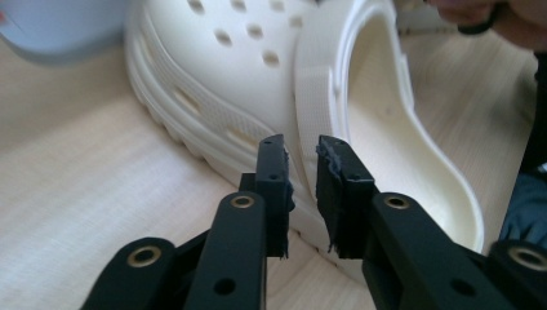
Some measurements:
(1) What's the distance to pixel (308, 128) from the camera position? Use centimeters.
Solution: 12.6
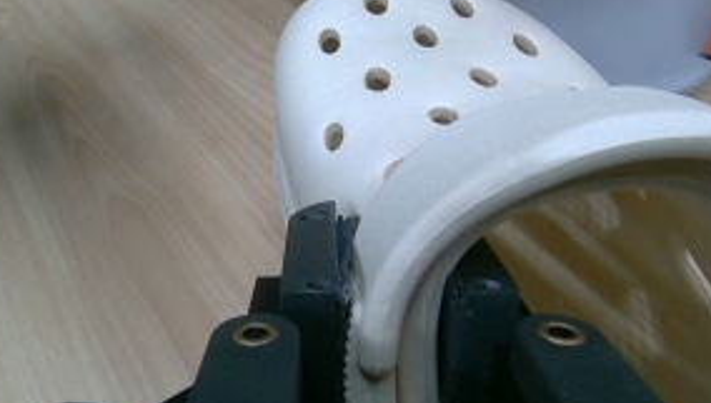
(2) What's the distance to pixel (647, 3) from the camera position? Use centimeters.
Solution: 23.8
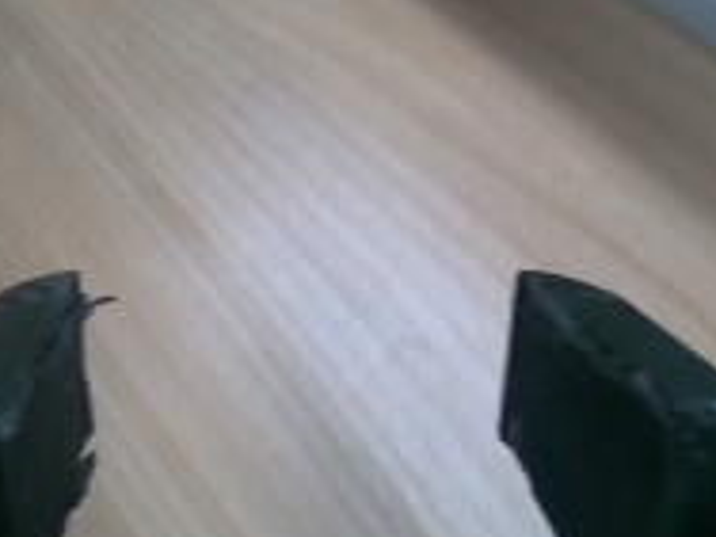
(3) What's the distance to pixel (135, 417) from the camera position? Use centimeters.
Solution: 17.1
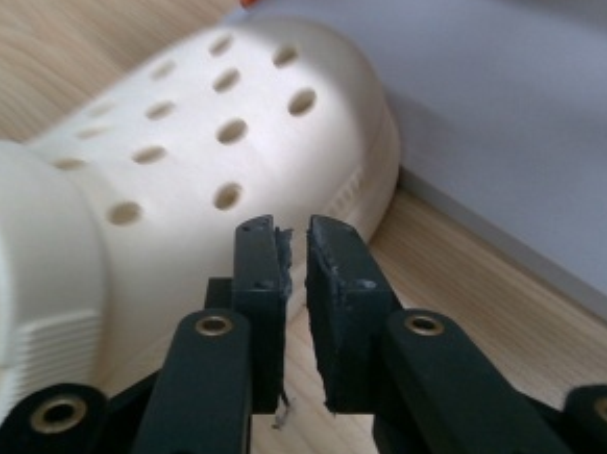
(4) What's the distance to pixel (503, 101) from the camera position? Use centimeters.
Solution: 19.4
